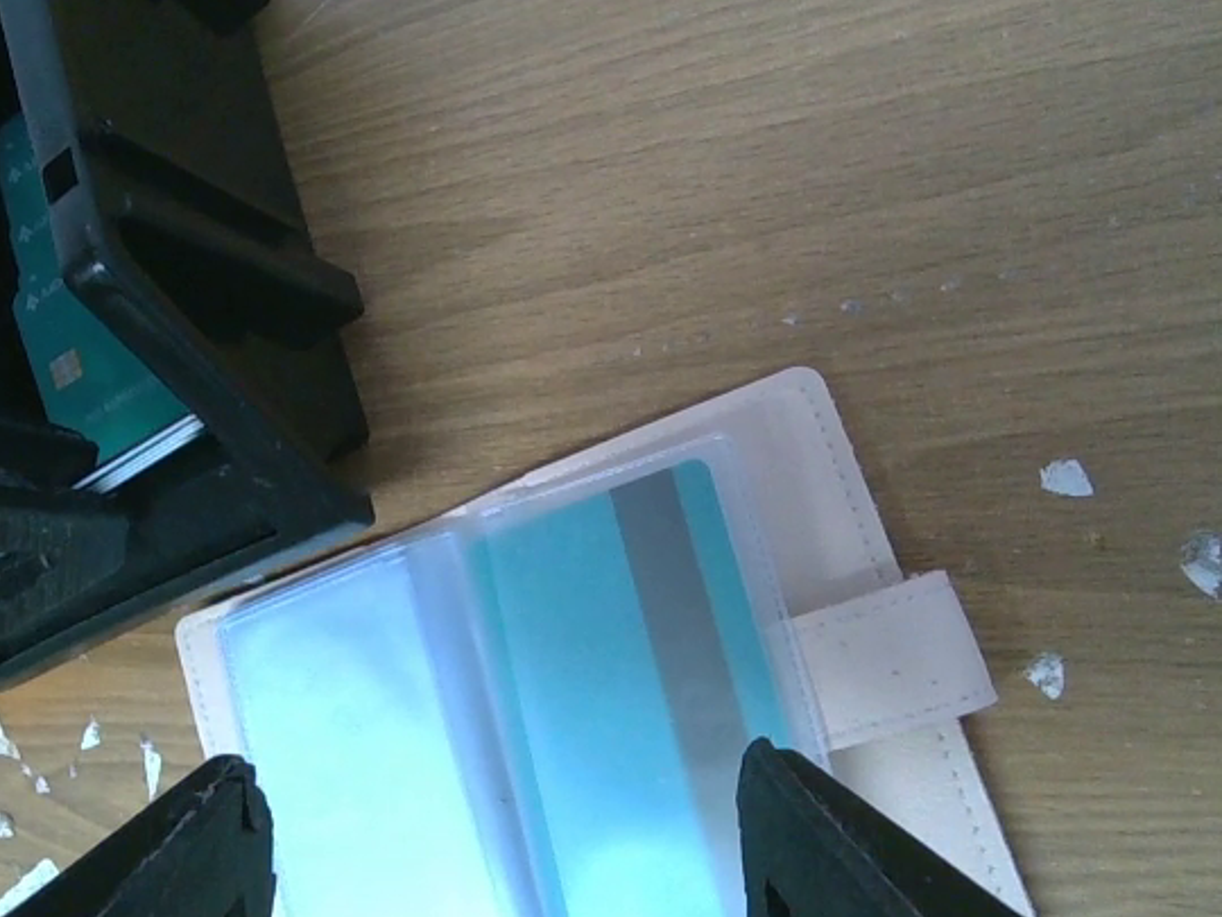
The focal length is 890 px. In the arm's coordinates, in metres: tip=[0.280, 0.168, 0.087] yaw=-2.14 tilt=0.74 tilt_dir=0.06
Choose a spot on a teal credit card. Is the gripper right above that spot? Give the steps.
Teal credit card: pixel (98, 392)
Spot straight below the gripper: (679, 729)
Gap right in the image ≈ -0.153 m
Gap up in the image ≈ 0.077 m
Image right, in the arm's axes = (cos(yaw), sin(yaw)) = (cos(-2.14), sin(-2.14)) = (-0.539, -0.842)
Image up, in the arm's axes = (-sin(yaw), cos(yaw)) = (0.842, -0.539)
Move = gap right × image right + gap up × image up = -0.153 × (-0.539, -0.842) + 0.077 × (0.842, -0.539) = (0.147, 0.087) m
New position = tip + move = (0.280, 0.168) + (0.147, 0.087) = (0.427, 0.255) m
Length of the move = √(0.147² + 0.087²) = 0.171 m
Lined up (within 0.02 m)? 0.171 ≥ 0.02, so no
